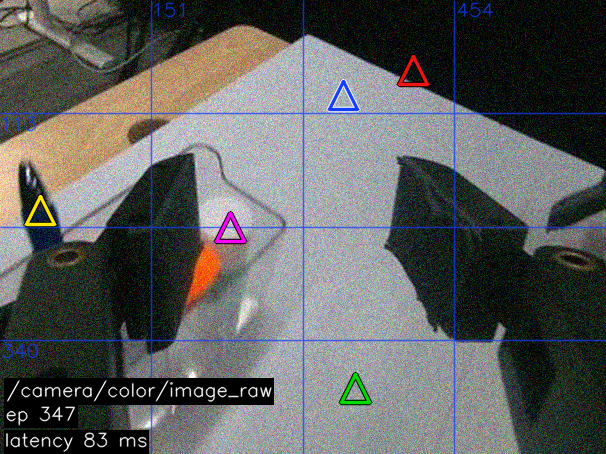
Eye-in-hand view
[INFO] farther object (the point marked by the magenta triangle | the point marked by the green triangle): the point marked by the green triangle
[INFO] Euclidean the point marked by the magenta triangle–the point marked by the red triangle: 113.2cm
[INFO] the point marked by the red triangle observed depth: 117.3cm
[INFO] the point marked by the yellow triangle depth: 13.5cm
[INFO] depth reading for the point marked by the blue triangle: 44.2cm
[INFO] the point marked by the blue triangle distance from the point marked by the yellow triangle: 36.1cm
